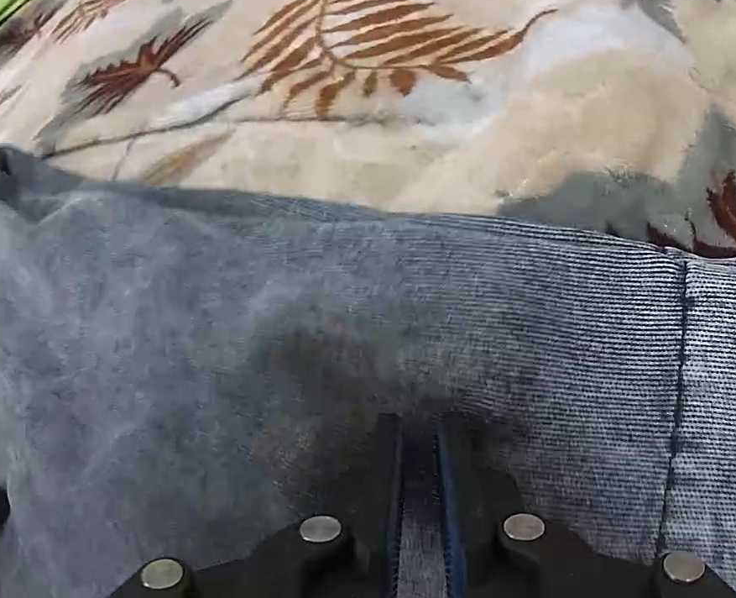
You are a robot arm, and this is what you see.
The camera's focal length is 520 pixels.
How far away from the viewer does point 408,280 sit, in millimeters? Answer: I'd say 133 mm.
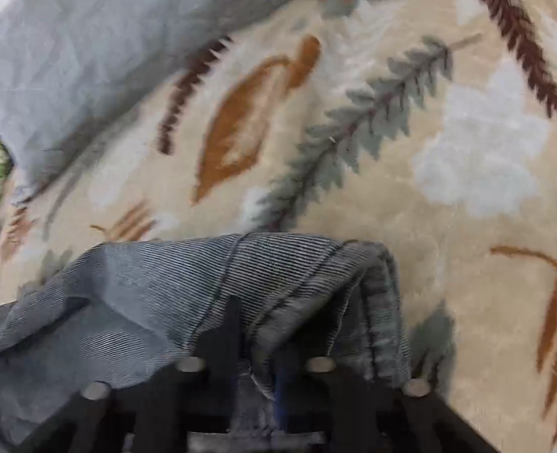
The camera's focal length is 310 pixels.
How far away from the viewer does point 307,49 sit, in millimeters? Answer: I'd say 238 mm.
